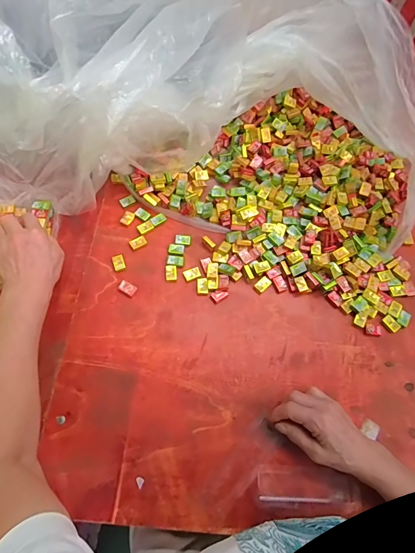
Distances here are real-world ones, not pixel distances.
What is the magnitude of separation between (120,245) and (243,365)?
0.902 ft

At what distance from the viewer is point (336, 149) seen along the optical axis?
63.5cm

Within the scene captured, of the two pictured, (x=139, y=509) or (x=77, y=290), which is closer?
(x=139, y=509)

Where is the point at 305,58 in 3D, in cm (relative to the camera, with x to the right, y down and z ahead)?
(15.9, -35.4, 53.6)

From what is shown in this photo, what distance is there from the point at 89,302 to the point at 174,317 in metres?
0.13

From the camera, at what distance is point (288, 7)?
0.59m

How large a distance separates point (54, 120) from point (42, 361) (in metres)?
0.33

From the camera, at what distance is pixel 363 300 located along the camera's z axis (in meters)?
0.52

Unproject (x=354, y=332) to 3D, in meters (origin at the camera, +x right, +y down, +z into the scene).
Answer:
(0.231, 0.088, 0.516)

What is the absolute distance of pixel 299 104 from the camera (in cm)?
63.6

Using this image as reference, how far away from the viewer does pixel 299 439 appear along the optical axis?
0.41 meters

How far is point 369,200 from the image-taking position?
0.57 meters

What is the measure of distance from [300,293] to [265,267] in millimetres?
71

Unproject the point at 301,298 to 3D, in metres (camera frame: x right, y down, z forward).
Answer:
(0.152, 0.035, 0.529)

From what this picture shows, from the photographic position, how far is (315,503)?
16.65 inches

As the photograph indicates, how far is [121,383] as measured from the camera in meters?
0.46

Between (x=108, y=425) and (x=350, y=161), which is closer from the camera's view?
(x=108, y=425)

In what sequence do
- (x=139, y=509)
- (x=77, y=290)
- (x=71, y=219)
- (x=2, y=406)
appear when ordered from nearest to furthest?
(x=2, y=406), (x=139, y=509), (x=77, y=290), (x=71, y=219)

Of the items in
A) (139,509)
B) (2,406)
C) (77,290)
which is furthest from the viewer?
(77,290)

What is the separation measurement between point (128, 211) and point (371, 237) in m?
0.41

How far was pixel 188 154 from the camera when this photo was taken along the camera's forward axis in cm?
50.4

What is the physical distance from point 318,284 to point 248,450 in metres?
0.26

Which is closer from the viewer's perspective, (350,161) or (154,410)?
(154,410)
